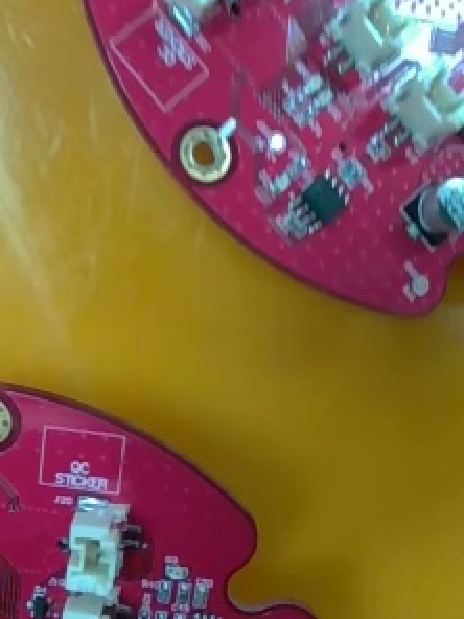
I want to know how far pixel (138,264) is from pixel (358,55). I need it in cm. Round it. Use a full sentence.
The direct distance between pixel (138,264) and pixel (358,55) works out to 4 centimeters.
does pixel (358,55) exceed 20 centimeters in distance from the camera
no
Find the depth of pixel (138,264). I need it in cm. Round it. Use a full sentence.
Pixel (138,264) lies at roughly 11 centimeters from the camera.
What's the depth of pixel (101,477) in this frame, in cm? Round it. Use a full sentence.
Pixel (101,477) lies at roughly 10 centimeters from the camera.
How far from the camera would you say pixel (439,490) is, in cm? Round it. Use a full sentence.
Pixel (439,490) has a depth from the camera of 12 centimeters.
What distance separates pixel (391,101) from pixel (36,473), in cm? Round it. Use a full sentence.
In the real scene, pixel (391,101) and pixel (36,473) are separated by 6 centimeters, point to point.
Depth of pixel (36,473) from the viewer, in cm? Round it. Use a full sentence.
From where the picture was taken, pixel (36,473) is about 10 centimeters away.
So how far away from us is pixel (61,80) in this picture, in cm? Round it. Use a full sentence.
The camera is separated from pixel (61,80) by 11 centimeters.
